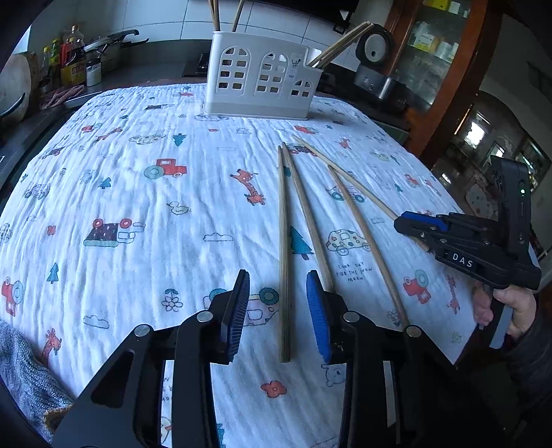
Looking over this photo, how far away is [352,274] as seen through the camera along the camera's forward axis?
163mm

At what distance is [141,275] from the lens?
11.9 cm

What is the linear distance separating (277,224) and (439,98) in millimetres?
1193

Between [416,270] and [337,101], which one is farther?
[337,101]

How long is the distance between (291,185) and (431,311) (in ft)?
0.638

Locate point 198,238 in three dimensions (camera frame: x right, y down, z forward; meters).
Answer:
(-0.060, 0.012, 0.152)

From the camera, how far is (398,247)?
198 mm

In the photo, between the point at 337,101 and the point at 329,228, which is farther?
the point at 337,101

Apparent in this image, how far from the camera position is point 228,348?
2.57 inches

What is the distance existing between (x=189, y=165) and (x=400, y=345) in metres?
0.226

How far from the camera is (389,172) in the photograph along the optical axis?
0.315m

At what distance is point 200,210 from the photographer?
16.9cm

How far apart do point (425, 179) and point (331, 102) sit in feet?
1.192

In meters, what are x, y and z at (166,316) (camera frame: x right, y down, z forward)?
(-0.069, 0.058, 0.108)

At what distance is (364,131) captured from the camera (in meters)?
0.440

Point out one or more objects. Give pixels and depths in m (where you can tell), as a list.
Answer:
- rice cooker [374,52]: 0.854 m
- cloth-covered table [121,193]: 0.157 m
- wooden cabinet [435,45]
- white utensil holder [260,83]: 0.284 m

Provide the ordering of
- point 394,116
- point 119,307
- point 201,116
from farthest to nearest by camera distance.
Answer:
point 394,116 > point 201,116 > point 119,307

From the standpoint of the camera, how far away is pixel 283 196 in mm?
199
